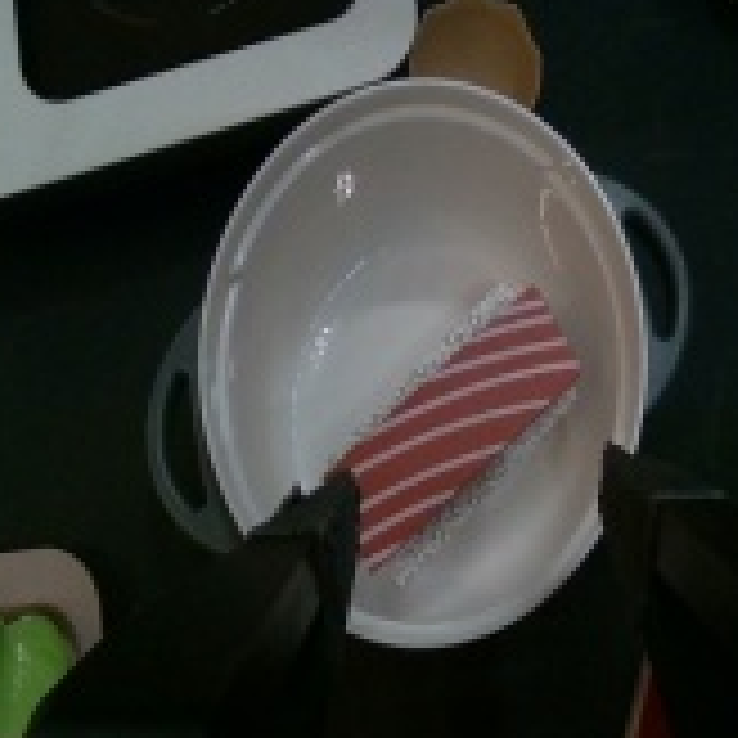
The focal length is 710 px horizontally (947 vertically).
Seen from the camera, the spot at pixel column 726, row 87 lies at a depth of 24 centimeters.
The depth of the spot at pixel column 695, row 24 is 25 centimeters.
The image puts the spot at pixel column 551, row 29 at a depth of 25 centimeters.
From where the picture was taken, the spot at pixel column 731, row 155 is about 23 centimeters away.
